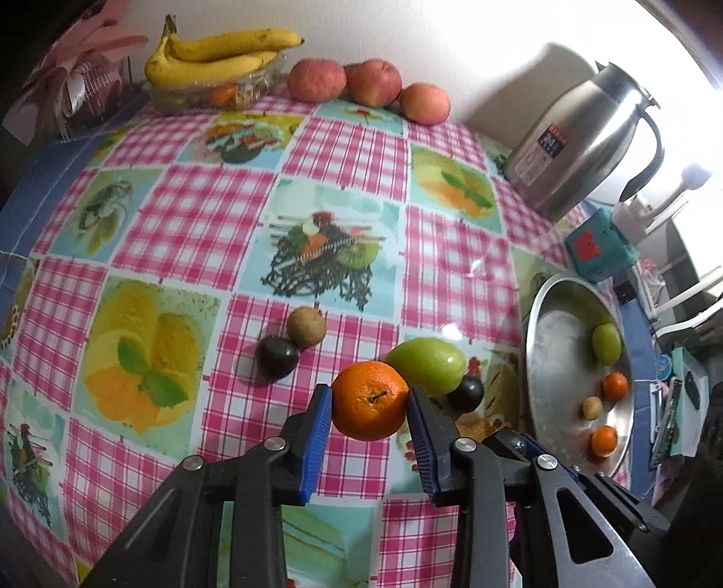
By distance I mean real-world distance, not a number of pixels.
Can you measure point (229,495) to point (369,297)? Round it. Approx. 16 centimetres
What's the distance between point (192,151) and point (487,405)? Round it. Approx. 36 centimetres
Taking depth into account, what's the distance between point (294,177) and point (479,369)? Round it. Approx. 23 centimetres
does point (479,369) sit further than 50 centimetres away from the lens No
What's the camera depth reading for point (487,405)? Round it. Approx. 20 centimetres
